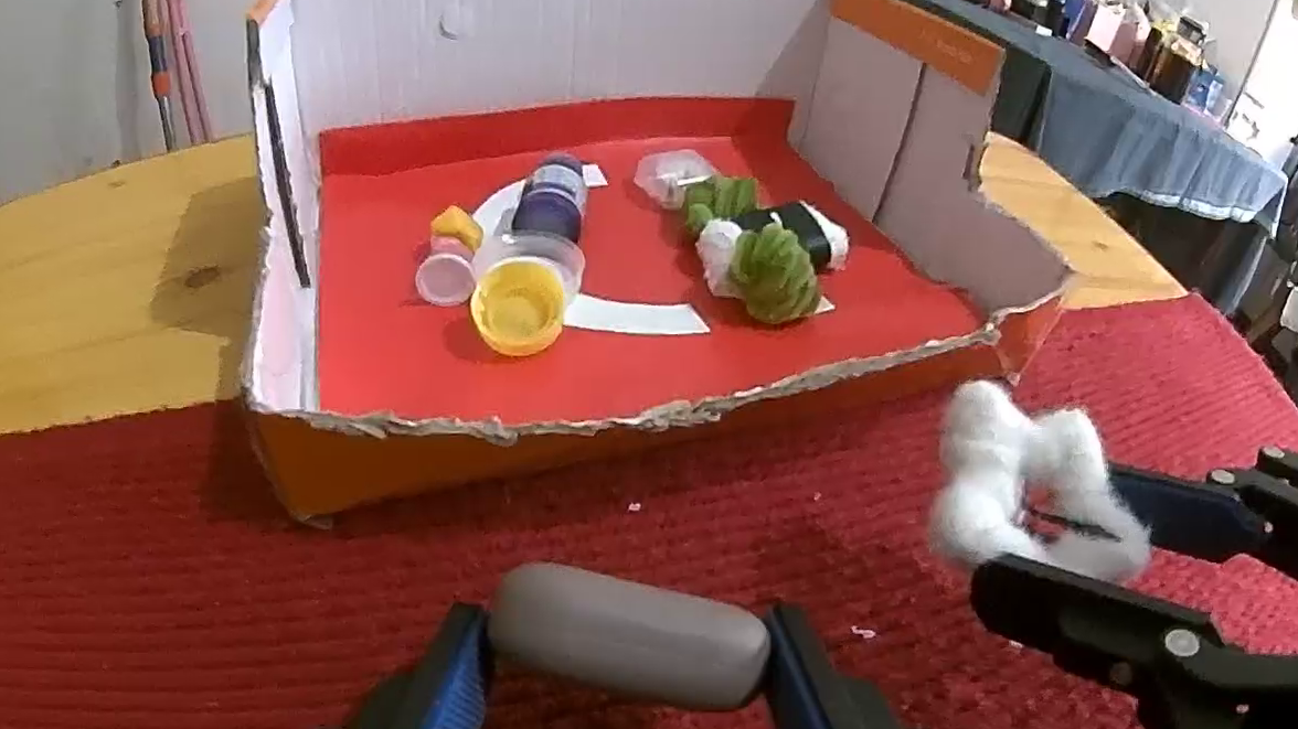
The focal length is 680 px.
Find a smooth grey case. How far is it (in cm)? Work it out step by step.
Position in the image: (626, 650)
Opposite edges: (489, 606), (765, 671)
Apparent span = √((765 - 489)² + (671 - 606)²) = 284 px
True span ≈ 4.5 cm
Distance from the camera = focal length · true span / apparent span = 680 · 4.5 / 284 = 10.8 cm
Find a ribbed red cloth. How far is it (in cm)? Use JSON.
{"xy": [74, 622], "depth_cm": 14.0}
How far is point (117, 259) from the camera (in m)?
0.255
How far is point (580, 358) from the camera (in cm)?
22.0
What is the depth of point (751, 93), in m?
0.329
